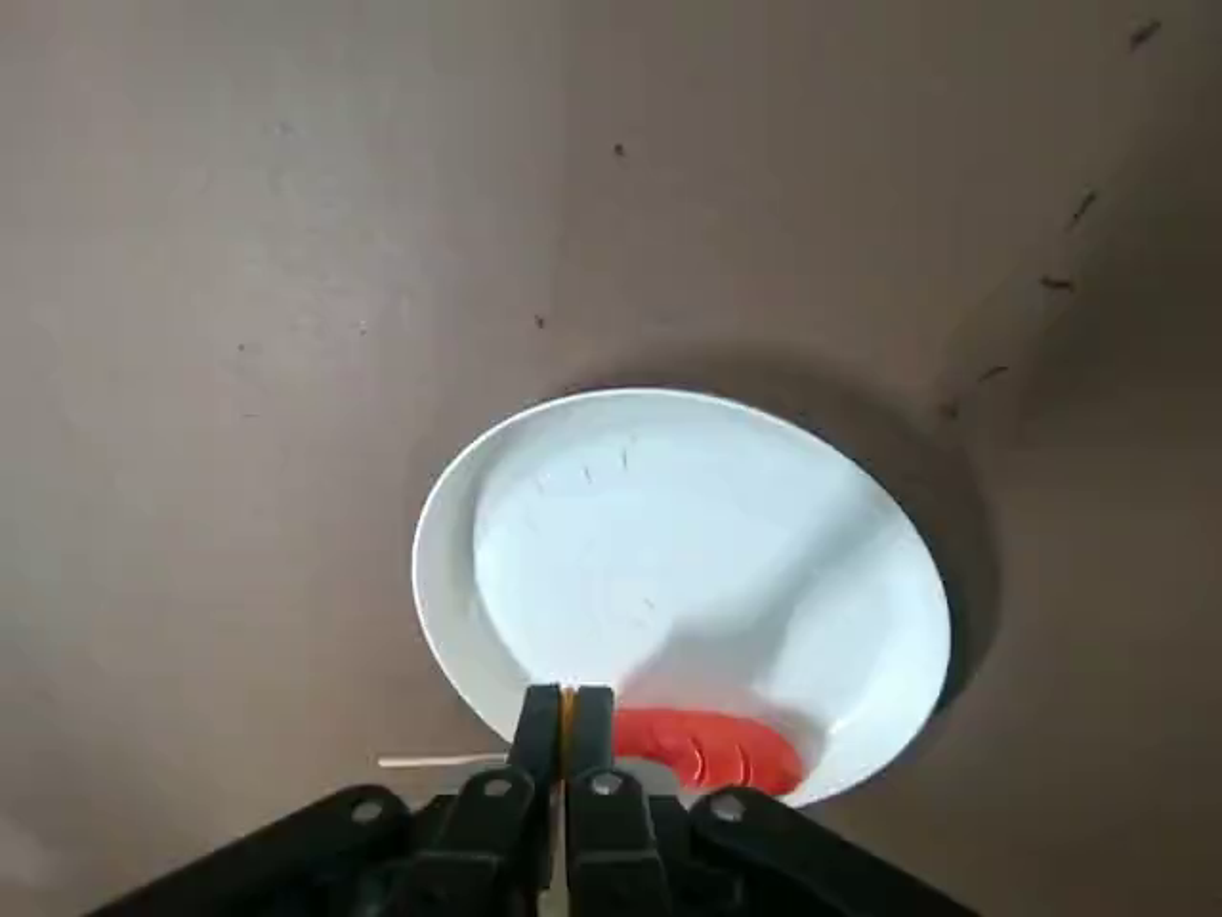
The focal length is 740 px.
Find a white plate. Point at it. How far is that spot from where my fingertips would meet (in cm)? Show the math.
Where the fingertips would meet: at (573, 720), depth ≈ 15.6 cm
White plate: at (676, 549), depth ≈ 25.4 cm
Forward = object depth - fingertip depth = 25.4 - 15.6 = 9.8 cm
Right of the fingertips ≈ 3.0 cm
Down from the fingertips ≈ -2.5 cm
Distance = √(forward² + right² + down²) = √(9.8² + 3.0² + (-2.5)²) = 10.5 cm
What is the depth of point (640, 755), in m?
0.277
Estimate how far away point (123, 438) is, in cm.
30.1
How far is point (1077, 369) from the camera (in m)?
0.198
